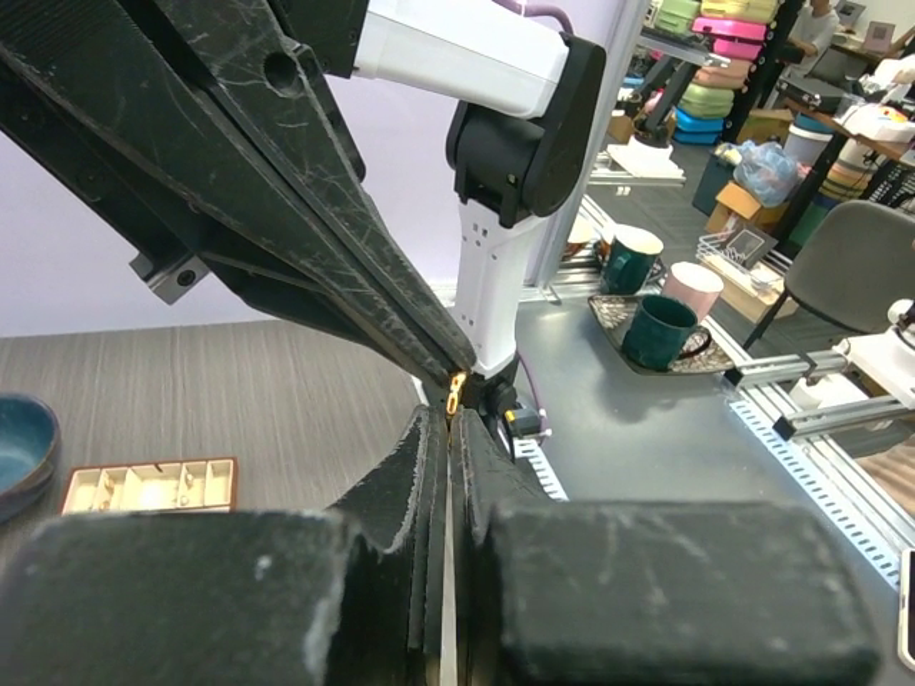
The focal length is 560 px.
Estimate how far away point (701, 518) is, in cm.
3.4
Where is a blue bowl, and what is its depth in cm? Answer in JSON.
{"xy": [30, 429], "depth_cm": 56.1}
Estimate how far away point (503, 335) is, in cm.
55.2
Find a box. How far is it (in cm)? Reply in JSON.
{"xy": [735, 206], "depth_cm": 319.6}
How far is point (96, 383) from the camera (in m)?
0.664
